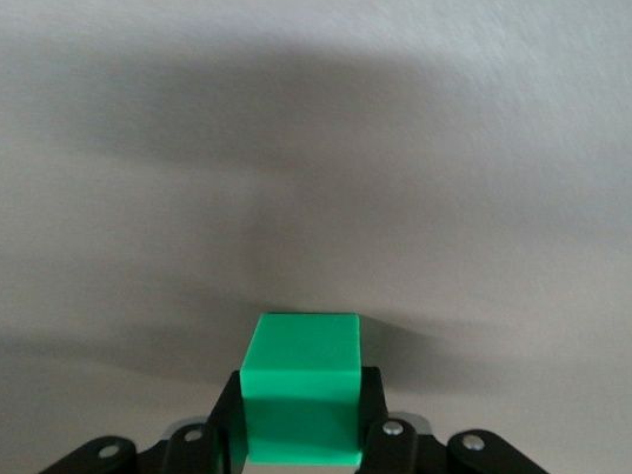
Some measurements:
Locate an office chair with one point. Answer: I don't see an office chair.
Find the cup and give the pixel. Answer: I can't find the cup in this picture.
distance from camera to the green cube? Answer in a sentence. Answer: From the viewpoint of this photo, the green cube is 13.4 cm away.
For the spot at [44, 238] and the spot at [2, 6], whose distance to the camera is larger? Answer in a sentence. Answer: Of the pair the spot at [44, 238] and the spot at [2, 6], the one farther out is the spot at [44, 238].
depth of the spot at [445, 186]
Answer in a sentence. Answer: The distance from the camera to the spot at [445, 186] is 14.4 cm.
